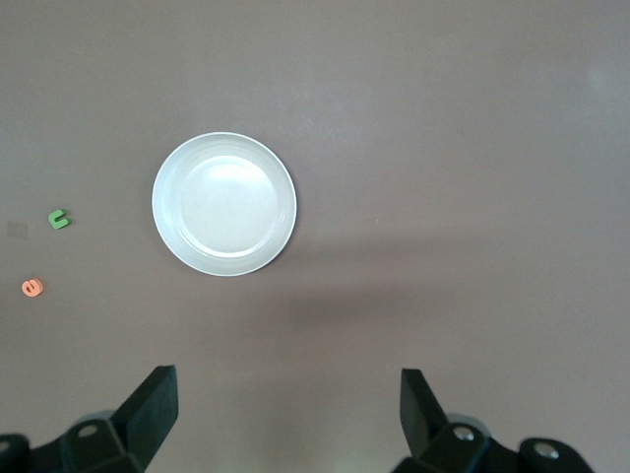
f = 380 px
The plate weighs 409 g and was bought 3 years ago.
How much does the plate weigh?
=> 409 g
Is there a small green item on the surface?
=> Yes, there is.
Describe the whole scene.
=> A round white plate sits on a plain grayish-brown surface, with a small green letter-like piece and a small orange one off to its left. Two black gripper fingers reach in from the bottom of the view, open and empty.
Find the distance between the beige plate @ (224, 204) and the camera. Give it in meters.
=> In camera coordinates, the beige plate @ (224, 204) has a depth of 0.541 m.
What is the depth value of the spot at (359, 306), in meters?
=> Seen from the camera, the spot at (359, 306) lies at a depth of 0.564 m.
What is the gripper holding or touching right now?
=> The gripper isn't holding or touching anything.
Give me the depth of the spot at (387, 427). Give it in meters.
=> The photo places the spot at (387, 427) at a depth of 0.594 m.
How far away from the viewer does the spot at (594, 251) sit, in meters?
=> In camera coordinates, the spot at (594, 251) has a depth of 0.549 m.
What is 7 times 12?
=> 84
